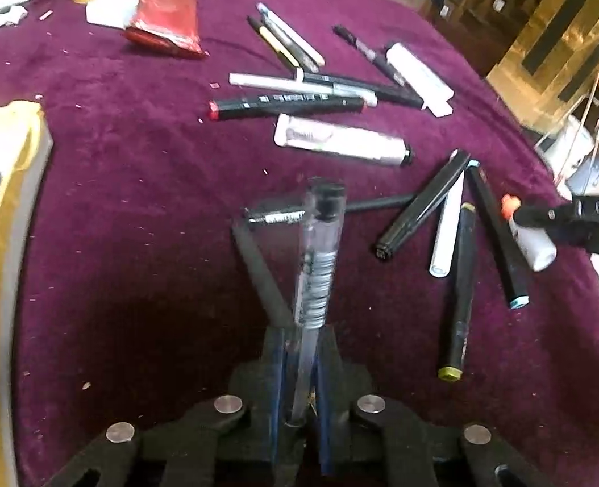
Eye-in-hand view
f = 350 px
Input: Which has the larger distance to the camera, the spot at pixel (387, 69) or the spot at pixel (344, 112)?
Output: the spot at pixel (387, 69)
Input: Where along the depth axis is the spot at pixel (232, 73), counting from the camera, in centimeters?
Output: roughly 29.1 centimeters
Input: The spot at pixel (267, 413) or the spot at pixel (122, 377): which one is nearer the camera?
Output: the spot at pixel (267, 413)
Input: How far from the camera would you say the spot at pixel (544, 228) is, in centimeters?
Output: roughly 22.6 centimeters
Input: What's the distance between the spot at pixel (232, 73) and the spot at pixel (544, 228), in centimeters?
Output: roughly 30.1 centimeters
